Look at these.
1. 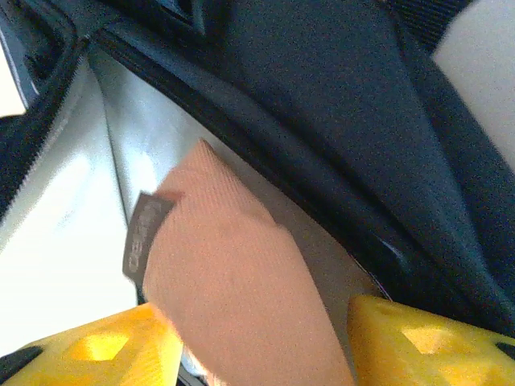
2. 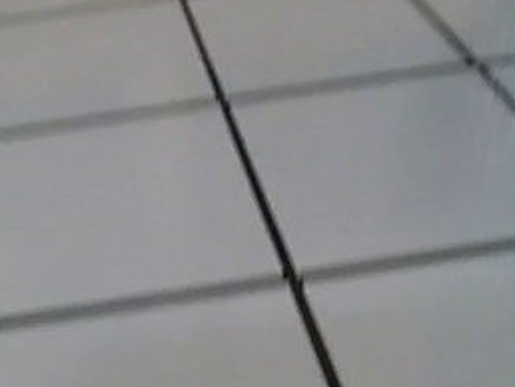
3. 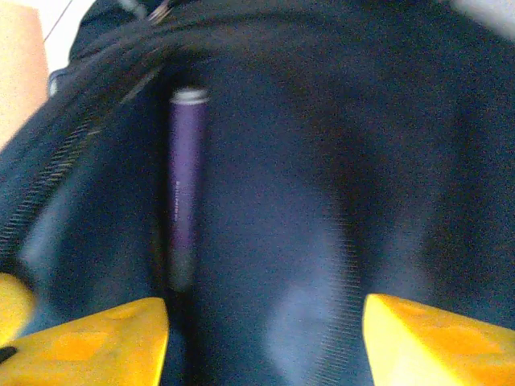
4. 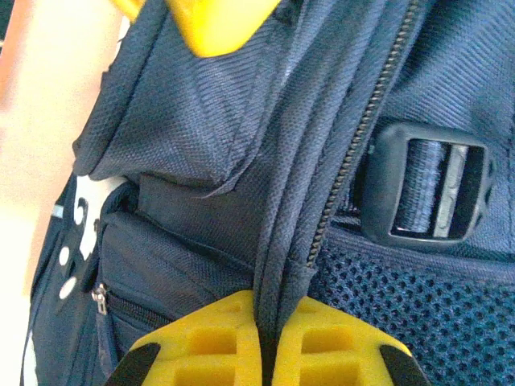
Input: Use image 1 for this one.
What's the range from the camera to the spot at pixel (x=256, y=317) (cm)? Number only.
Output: 7.2
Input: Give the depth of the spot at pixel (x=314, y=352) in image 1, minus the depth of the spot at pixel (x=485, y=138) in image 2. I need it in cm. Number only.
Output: -22.0
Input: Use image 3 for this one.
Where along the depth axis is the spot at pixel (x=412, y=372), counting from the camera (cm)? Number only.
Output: 6.6
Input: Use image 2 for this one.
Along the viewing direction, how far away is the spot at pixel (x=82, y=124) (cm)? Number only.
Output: 29.6
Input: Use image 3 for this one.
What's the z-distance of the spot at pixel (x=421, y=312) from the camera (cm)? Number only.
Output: 7.6
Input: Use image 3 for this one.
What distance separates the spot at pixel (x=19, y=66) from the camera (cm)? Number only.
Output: 59.0
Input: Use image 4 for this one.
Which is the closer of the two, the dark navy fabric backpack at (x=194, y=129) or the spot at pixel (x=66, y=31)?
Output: dark navy fabric backpack at (x=194, y=129)
